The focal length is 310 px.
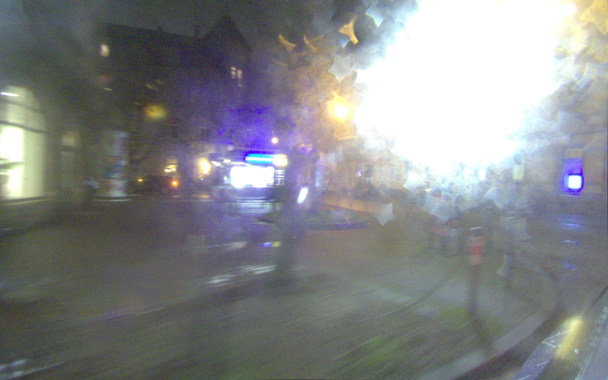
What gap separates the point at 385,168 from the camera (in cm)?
3730

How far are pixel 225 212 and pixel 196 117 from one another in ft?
83.2

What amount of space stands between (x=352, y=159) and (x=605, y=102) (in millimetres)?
29675

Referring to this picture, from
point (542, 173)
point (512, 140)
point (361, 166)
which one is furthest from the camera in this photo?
point (361, 166)

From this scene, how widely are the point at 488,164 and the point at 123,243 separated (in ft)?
85.5

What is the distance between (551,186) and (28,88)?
83.8ft

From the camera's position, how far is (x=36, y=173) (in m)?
9.02

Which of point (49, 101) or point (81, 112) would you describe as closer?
point (49, 101)

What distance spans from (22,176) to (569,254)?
14.1 metres

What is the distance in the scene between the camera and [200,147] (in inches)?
1386

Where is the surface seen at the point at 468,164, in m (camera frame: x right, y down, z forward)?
(14.01, -1.76, 26.07)

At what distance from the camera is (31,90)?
8201mm

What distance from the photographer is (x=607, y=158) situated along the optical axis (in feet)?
55.5

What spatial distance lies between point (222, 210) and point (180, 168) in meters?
23.5

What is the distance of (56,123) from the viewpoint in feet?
30.6

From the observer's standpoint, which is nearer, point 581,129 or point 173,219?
point 173,219

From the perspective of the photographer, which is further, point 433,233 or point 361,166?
point 361,166

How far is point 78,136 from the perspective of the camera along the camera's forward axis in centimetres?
1104

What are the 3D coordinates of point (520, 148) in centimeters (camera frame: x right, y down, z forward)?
(1524, -252, 2170)

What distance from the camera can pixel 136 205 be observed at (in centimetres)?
1385

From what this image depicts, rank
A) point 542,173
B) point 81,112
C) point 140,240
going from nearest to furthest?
1. point 140,240
2. point 81,112
3. point 542,173

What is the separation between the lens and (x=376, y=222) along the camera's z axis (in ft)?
35.4

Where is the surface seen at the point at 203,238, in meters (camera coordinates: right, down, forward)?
(-2.22, 1.16, 7.24)
